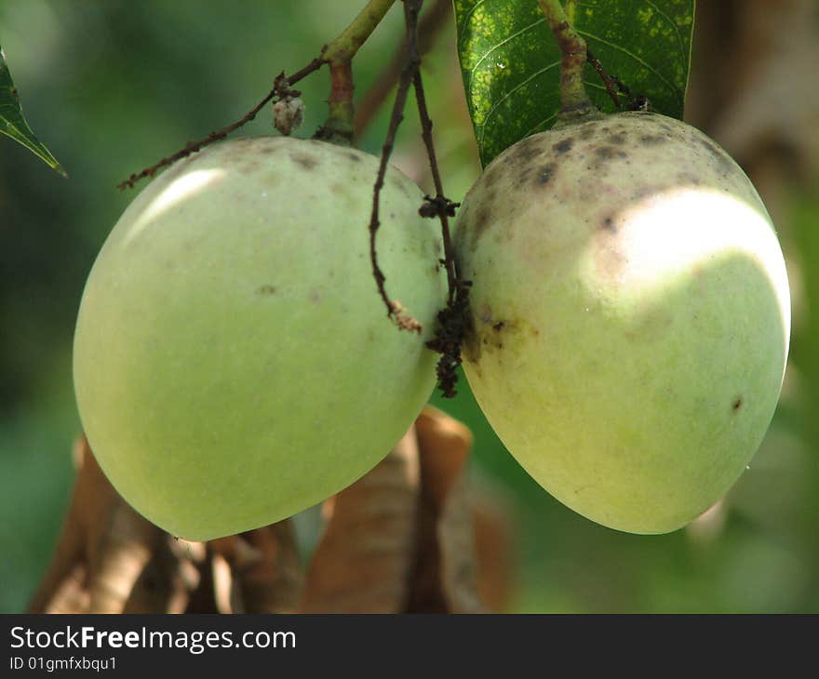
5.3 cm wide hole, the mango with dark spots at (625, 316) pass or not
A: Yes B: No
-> B
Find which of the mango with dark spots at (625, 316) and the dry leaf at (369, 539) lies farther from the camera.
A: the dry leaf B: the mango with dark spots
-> A
